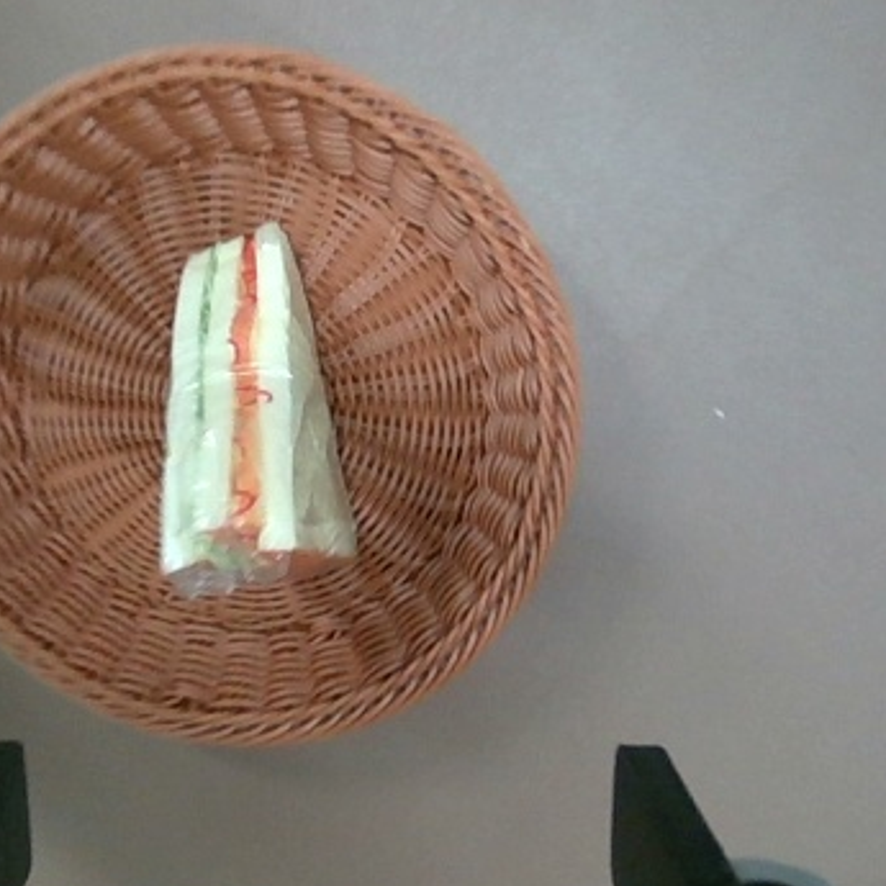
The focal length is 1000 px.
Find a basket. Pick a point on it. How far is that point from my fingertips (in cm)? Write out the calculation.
Where the fingertips would meet: pixel (328, 758), depth ≈ 16.3 cm
Basket: pixel (437, 322), depth ≈ 43.8 cm
Ahead = object depth - fingertip depth = 43.8 - 16.3 = 27.5 cm
Right of the fingertips ≈ 2.8 cm
Down from the fingertips ≈ -10.4 cm
Total distance = √(ahead² + right² + down²) = √(27.5² + 2.8² + (-10.4)²) = 29.5 cm
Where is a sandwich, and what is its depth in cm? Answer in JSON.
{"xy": [245, 414], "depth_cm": 36.8}
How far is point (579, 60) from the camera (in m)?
0.423
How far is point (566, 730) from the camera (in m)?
0.484
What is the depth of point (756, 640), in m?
0.467
